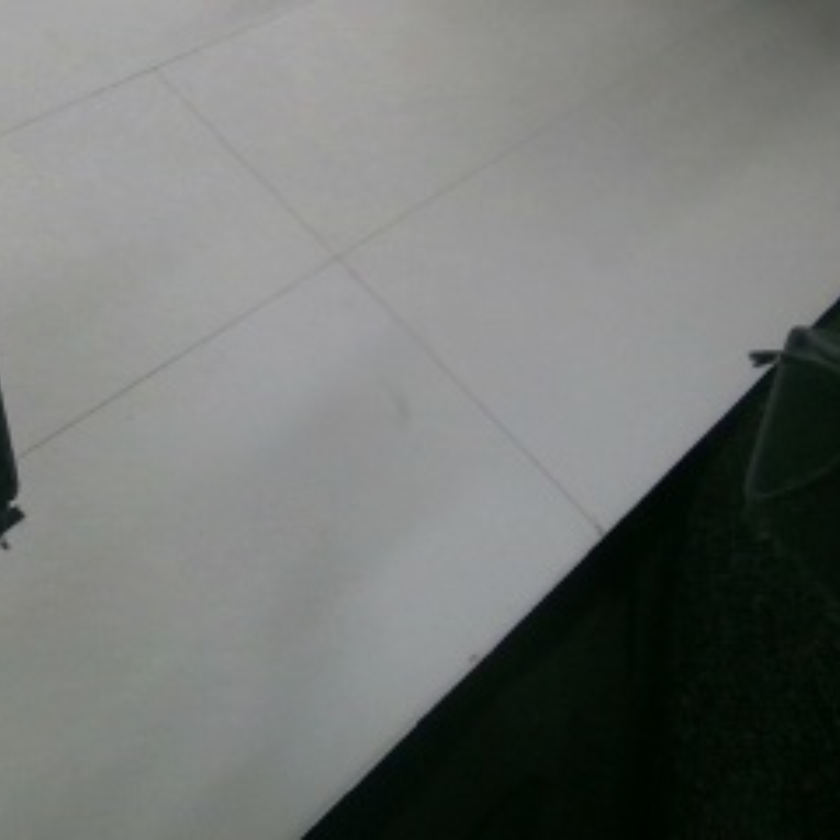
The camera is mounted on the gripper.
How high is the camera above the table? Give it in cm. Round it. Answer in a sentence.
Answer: The camera is at 18 centimeters.
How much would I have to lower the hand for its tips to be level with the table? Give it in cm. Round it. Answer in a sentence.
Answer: I'd estimate 9 centimeters.
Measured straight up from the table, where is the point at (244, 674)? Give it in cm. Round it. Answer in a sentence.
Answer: It's 0 centimeters up.
